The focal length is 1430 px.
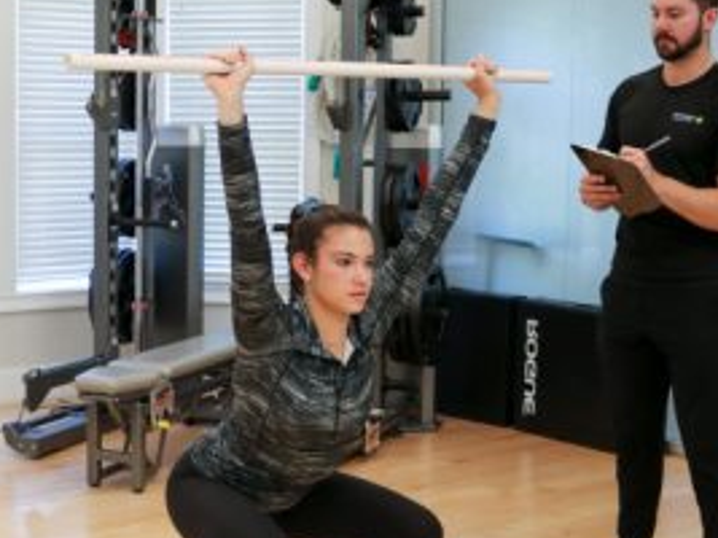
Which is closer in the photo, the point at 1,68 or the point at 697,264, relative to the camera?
the point at 697,264

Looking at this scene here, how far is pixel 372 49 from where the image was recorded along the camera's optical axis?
574 cm

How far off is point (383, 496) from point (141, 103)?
3.41 meters

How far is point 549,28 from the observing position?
20.7 ft

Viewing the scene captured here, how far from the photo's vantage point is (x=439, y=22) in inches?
267

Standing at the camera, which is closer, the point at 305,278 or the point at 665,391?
the point at 305,278

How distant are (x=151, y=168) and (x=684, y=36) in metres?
3.09

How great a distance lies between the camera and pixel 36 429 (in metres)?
5.55

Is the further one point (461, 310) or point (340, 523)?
point (461, 310)

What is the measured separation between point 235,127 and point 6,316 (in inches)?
161

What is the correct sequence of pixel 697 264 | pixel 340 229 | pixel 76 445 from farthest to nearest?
pixel 76 445 → pixel 697 264 → pixel 340 229

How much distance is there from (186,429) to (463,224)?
1653 mm

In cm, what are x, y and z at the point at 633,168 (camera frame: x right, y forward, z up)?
(61, 332, 23)

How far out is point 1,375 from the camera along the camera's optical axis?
649 cm

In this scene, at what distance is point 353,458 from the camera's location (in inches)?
221

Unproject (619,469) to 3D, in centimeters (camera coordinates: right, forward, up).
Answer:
(68, 384, -52)

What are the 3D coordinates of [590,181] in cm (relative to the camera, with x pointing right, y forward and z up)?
(54, 349, 21)

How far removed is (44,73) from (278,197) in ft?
4.21

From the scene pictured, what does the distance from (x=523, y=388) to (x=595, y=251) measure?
0.66m

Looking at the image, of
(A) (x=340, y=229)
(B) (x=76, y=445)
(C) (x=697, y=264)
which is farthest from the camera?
(B) (x=76, y=445)

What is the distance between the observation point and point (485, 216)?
6657 mm

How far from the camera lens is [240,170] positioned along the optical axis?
2.70 metres

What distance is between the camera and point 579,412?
235 inches
